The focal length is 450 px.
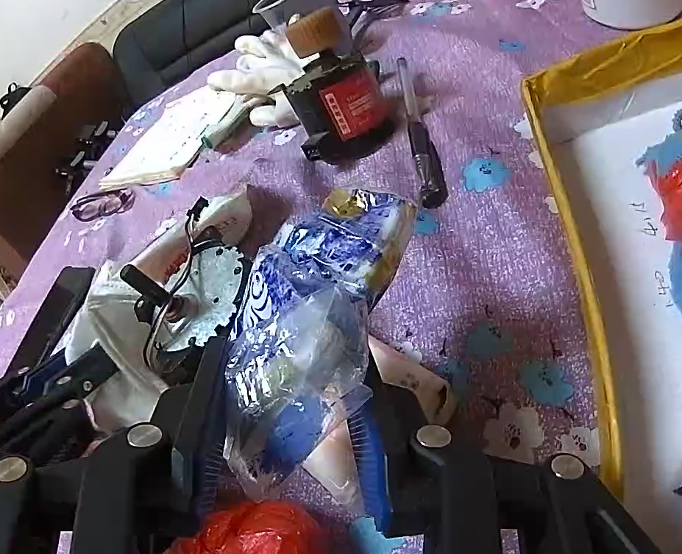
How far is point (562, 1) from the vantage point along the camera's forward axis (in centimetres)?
28.9

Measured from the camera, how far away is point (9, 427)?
0.481 ft

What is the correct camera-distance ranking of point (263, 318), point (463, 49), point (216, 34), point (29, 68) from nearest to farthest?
point (263, 318) → point (463, 49) → point (216, 34) → point (29, 68)

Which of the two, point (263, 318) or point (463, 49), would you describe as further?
point (463, 49)

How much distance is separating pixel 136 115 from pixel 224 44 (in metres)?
0.83

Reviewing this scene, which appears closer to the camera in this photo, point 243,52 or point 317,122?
point 317,122

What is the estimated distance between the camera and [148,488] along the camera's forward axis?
0.07 m

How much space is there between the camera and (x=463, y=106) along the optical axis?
0.876 ft

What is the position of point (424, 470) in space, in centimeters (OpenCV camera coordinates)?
(1.7, 3.7, 8.0)

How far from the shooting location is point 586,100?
0.19 m

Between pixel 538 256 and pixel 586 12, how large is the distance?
220 mm

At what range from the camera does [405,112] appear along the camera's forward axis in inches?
11.55

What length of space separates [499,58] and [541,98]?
0.11m

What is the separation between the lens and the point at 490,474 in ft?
0.24

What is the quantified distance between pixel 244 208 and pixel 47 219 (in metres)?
1.41

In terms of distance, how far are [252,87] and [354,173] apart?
0.559ft

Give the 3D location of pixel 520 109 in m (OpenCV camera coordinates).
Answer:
(0.109, -0.095, 0.239)

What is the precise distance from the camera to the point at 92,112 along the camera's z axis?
1511mm

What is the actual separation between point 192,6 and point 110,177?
1160 mm

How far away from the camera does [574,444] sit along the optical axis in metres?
0.13

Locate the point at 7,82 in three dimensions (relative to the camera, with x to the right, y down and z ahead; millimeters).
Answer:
(-1751, -1007, 1750)

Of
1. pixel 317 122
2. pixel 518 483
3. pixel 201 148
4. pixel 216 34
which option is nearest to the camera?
pixel 518 483

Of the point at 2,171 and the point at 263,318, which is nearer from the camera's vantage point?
the point at 263,318
